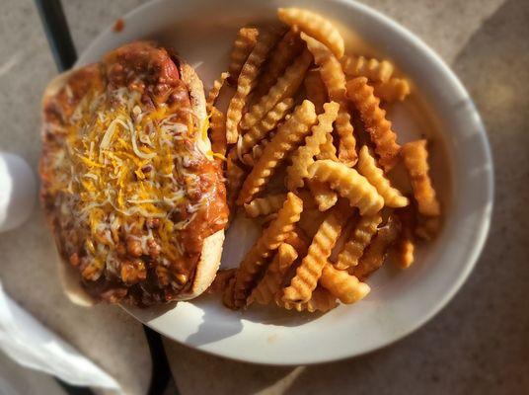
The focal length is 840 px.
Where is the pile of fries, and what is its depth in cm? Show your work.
Pixel: (314, 168)
Edge pixels: (293, 8), (335, 304)
Span in pixels = √((335 - 293)² + (304 - 8)²) = 299 px
Real span ≈ 17.5 cm
Distance = focal length × real span / span in pixels = 840 × 17.5 / 299 = 49.2 cm
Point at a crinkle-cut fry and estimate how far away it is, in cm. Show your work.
Pixel: (337, 96)
Edge pixels: (312, 38), (353, 165)
Span in pixels = √((353 - 312)² + (165 - 38)²) = 133 px
Real span ≈ 7.8 cm
Distance = focal length × real span / span in pixels = 840 × 7.8 / 133 = 49.3 cm
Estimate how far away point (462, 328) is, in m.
0.52
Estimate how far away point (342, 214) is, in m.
0.49
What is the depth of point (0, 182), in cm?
56.0
